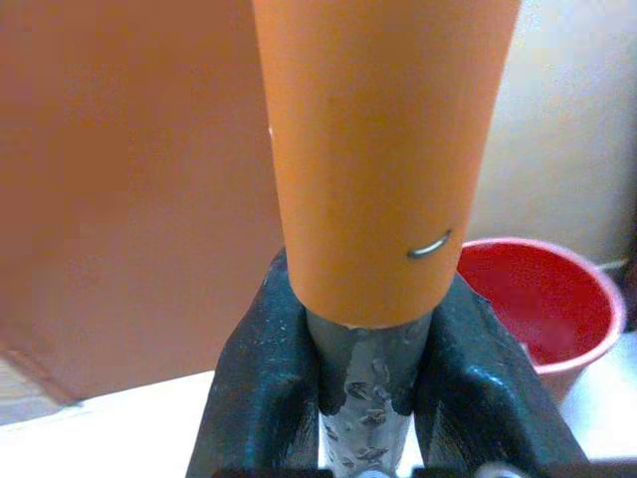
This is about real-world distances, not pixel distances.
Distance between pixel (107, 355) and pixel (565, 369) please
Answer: Just about 90 centimeters.
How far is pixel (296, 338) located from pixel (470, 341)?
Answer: Straight line: 3 centimeters.
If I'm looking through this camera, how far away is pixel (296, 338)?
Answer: The depth is 6 centimeters.
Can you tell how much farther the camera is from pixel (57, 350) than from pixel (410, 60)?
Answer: Pixel (57, 350) sits 83 centimeters further back.
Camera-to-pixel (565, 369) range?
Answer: Around 58 centimeters.
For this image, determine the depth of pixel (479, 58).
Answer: Approximately 5 centimeters.
